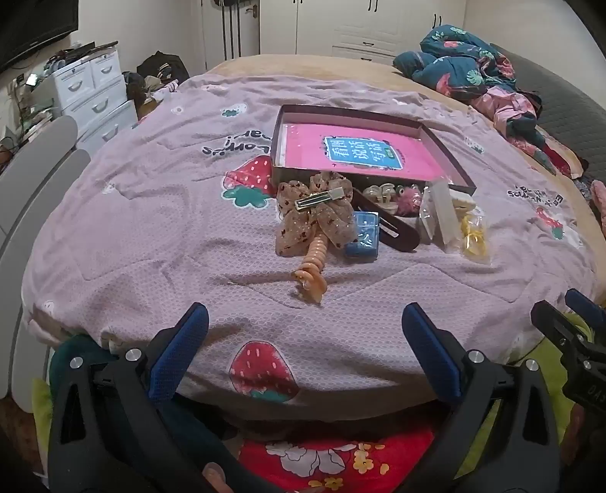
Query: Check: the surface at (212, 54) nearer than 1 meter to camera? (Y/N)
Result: N
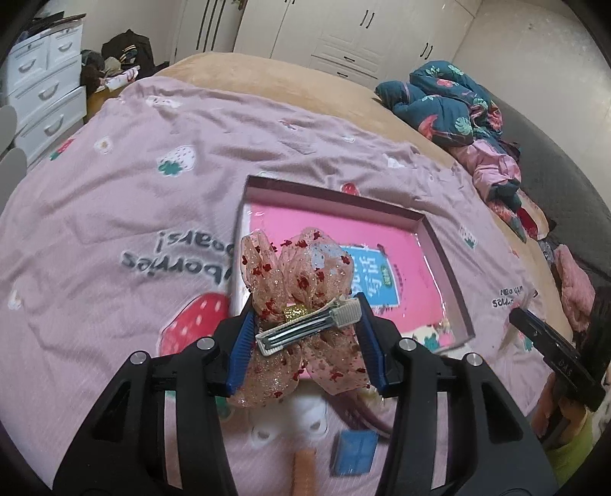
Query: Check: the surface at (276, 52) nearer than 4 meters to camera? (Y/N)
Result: Y
